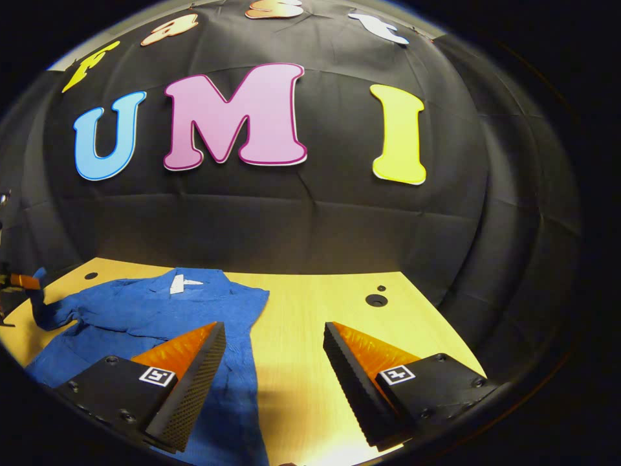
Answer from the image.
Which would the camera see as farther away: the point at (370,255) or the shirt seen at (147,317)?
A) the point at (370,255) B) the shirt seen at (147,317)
A) the point at (370,255)
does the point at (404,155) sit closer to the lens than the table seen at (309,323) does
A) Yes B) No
B) No
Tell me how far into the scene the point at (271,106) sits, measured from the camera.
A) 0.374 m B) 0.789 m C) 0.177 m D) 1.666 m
A) 0.374 m
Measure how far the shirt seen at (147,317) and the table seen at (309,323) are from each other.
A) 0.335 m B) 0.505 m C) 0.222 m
A) 0.335 m
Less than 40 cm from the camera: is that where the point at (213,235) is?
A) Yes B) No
B) No
